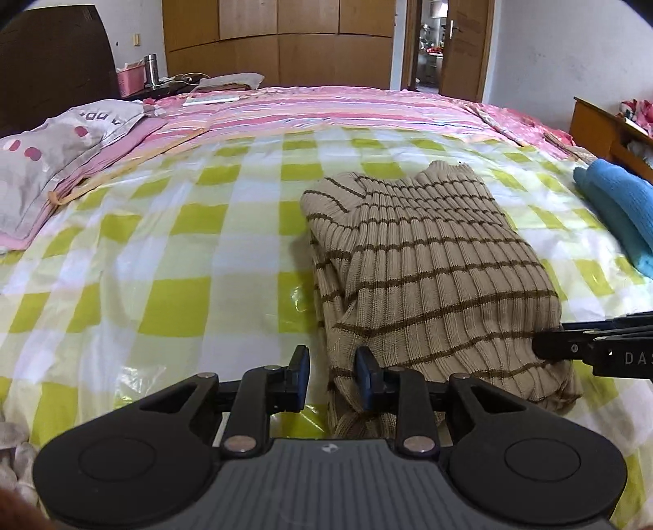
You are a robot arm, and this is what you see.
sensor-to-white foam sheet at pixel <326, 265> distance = No white foam sheet in view
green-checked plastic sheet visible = Yep
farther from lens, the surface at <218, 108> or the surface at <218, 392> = The surface at <218, 108>
